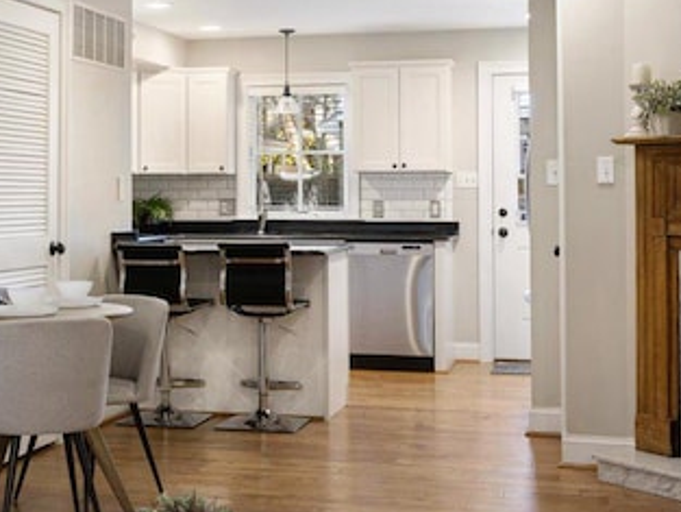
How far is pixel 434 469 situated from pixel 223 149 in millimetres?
4584

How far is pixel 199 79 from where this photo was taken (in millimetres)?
9667

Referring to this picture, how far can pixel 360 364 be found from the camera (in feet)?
29.8

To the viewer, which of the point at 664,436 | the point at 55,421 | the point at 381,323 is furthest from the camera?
the point at 381,323

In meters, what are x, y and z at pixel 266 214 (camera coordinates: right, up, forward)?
(-0.61, 0.34, 9.82)

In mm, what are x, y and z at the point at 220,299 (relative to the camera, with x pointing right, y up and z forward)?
(-691, -252, 6866)

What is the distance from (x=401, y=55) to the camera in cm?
967

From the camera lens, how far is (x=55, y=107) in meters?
6.10

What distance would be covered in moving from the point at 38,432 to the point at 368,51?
604 cm

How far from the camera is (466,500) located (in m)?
5.18

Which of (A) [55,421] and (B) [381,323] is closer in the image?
(A) [55,421]

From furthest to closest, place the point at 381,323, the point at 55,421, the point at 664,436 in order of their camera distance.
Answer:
1. the point at 381,323
2. the point at 664,436
3. the point at 55,421

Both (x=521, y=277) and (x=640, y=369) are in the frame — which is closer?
(x=640, y=369)

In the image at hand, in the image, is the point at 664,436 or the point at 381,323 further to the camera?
the point at 381,323

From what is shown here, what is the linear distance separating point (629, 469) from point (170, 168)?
5.23 m

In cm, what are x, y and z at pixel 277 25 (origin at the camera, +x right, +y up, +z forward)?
(-49, 178, 914)

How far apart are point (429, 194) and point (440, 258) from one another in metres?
0.72

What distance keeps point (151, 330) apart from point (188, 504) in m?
3.07

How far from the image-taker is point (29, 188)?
5831 millimetres

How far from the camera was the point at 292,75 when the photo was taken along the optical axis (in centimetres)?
984

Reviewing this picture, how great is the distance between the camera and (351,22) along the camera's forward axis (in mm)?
9072

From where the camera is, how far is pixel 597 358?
5.95 metres

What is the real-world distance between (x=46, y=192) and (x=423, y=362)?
12.4 ft
